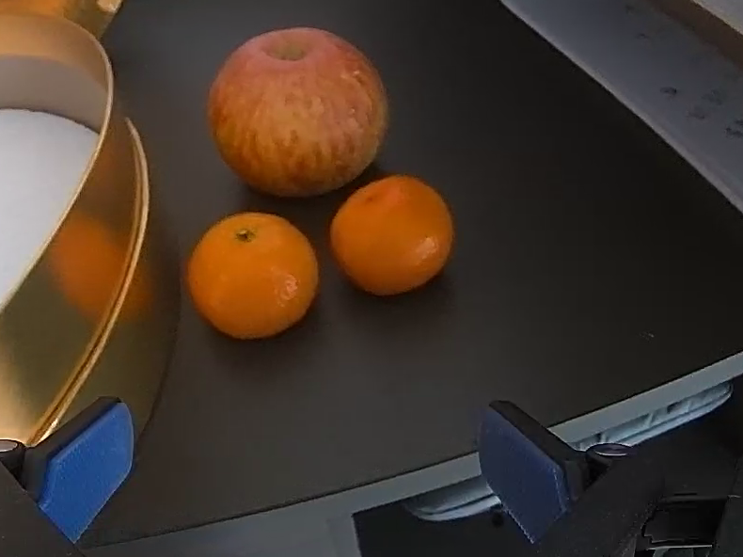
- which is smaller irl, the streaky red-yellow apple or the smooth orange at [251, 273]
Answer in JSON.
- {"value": "smooth orange"}
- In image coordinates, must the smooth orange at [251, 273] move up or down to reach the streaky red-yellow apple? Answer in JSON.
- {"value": "up"}
